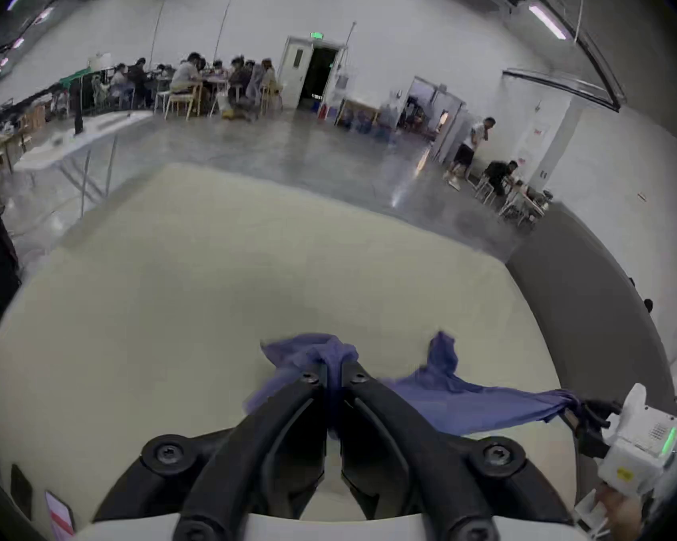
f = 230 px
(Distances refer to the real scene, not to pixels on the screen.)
Pixel (212, 270) and pixel (405, 200) sit about 2504 millimeters from each other.
Pixel (212, 270) lies at roughly 509 millimeters from the camera.
Weighing pixel (426, 332) against pixel (192, 98) for camera distance, the nearer is pixel (426, 332).
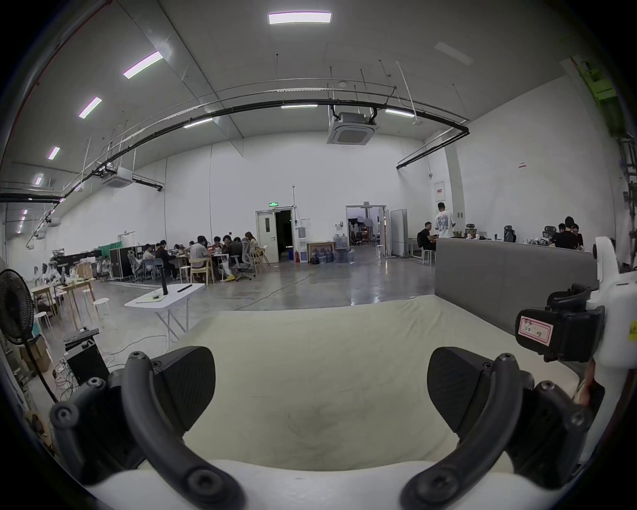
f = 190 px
Pixel (163, 246) and pixel (424, 316) sit about 6318 millimeters from each other.
Pixel (376, 202) lies at roughly 7172 millimeters from the camera.
Weighing pixel (291, 121) against pixel (424, 316) for camera distance, the nearer is pixel (424, 316).
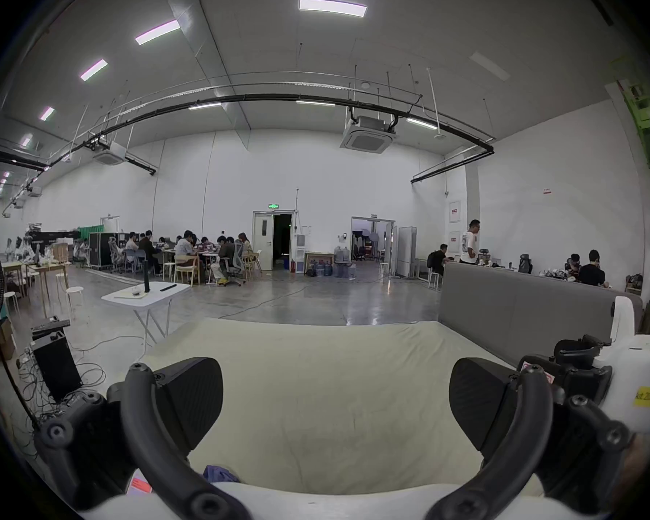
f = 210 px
Pixel (459, 340) and pixel (201, 167) sit about 8511 millimeters from each other.
Pixel (223, 278) lies at roughly 4450 millimeters from the camera.
Weighing pixel (347, 186) against pixel (210, 255) for camera distance, the nearer is pixel (210, 255).
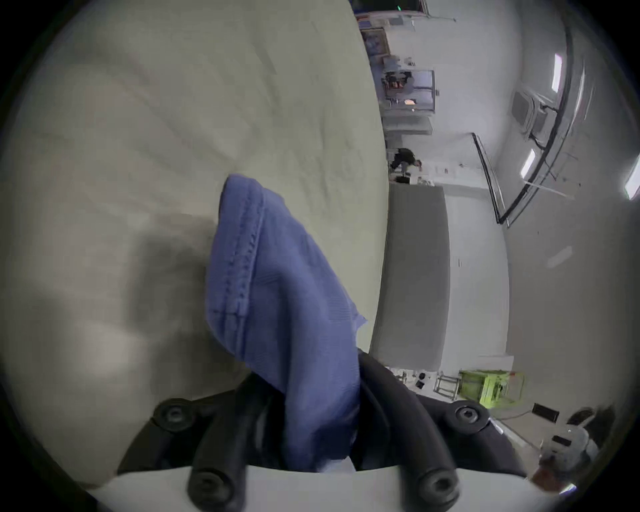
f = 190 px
Pixel (397, 274) and pixel (371, 194) sit about 733 millimeters from each other.
Pixel (482, 222) lies at roughly 5755 millimeters from the camera.
Weighing pixel (373, 126) against pixel (477, 298) for camera distance, the nearer is pixel (373, 126).
